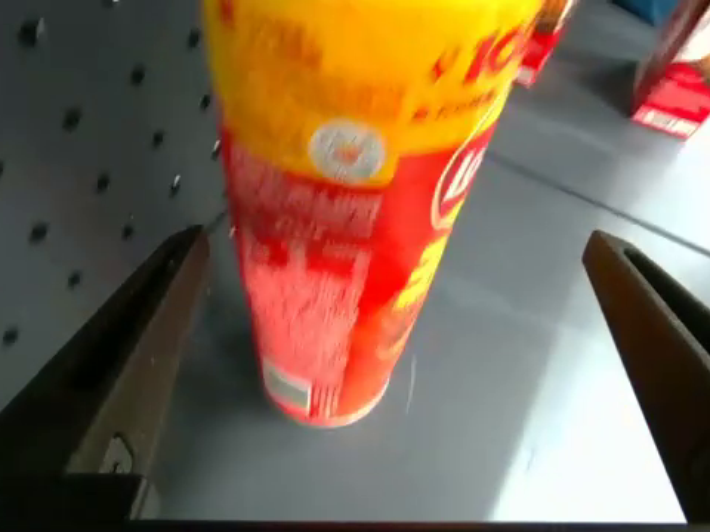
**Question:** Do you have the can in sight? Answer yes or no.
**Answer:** Yes.

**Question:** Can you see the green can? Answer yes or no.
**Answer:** No.

